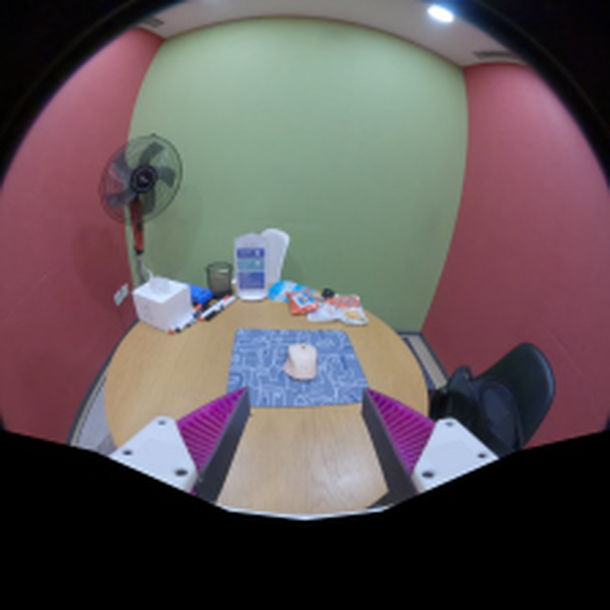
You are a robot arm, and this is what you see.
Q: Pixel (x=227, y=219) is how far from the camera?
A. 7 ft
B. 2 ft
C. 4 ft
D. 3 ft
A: C.
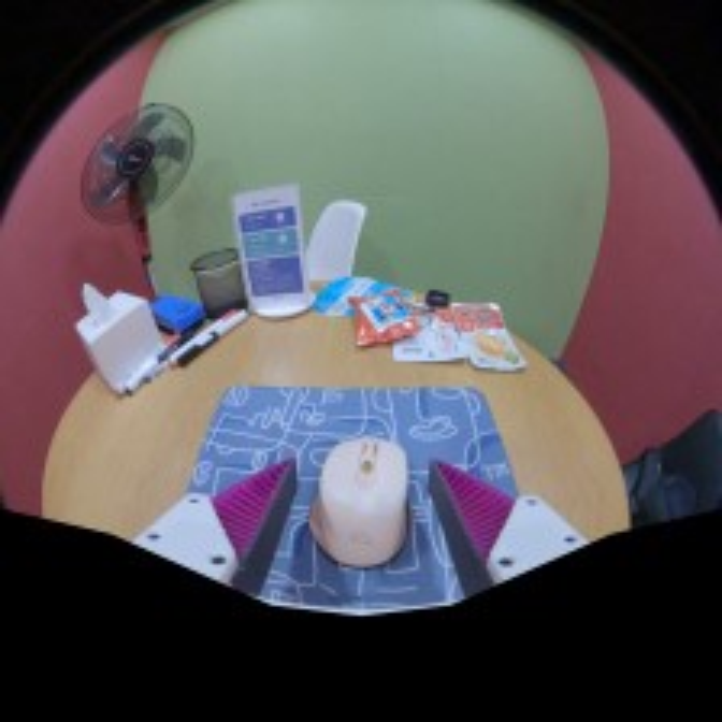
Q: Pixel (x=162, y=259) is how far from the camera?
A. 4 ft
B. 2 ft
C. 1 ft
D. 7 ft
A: A.
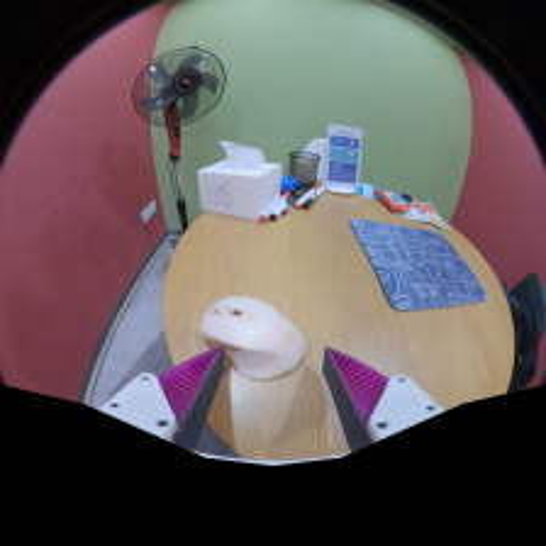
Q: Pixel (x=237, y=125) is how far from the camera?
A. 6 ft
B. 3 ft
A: B.
